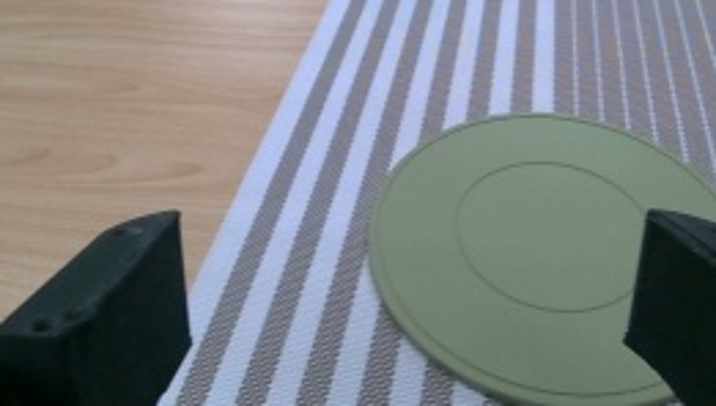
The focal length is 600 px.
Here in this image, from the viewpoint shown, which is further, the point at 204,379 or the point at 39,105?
the point at 39,105

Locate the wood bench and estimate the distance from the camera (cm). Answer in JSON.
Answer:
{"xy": [1, 86], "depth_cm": 37.9}

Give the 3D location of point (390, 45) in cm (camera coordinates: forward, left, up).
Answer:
(37.2, -2.1, 9.8)

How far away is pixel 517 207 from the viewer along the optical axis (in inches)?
10.68

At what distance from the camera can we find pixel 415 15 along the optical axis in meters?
0.395

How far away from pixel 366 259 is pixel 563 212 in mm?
91

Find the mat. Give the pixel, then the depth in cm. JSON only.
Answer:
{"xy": [440, 58], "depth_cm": 35.9}

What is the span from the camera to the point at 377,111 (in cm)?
33.1

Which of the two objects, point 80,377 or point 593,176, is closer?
point 80,377

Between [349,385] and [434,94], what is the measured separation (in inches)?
7.01

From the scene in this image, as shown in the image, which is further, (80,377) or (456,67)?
(456,67)

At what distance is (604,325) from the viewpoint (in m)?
0.228

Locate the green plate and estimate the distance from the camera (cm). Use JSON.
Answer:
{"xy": [528, 251], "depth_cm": 25.4}

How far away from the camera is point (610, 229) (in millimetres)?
258

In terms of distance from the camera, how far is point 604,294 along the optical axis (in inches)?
9.33

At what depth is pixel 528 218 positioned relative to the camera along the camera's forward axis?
10.49 inches

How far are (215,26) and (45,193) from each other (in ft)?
0.540

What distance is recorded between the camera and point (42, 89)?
0.373 meters

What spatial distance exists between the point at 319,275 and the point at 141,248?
180 millimetres

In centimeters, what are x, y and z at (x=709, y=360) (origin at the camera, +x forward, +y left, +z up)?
(7.7, -4.6, -2.1)
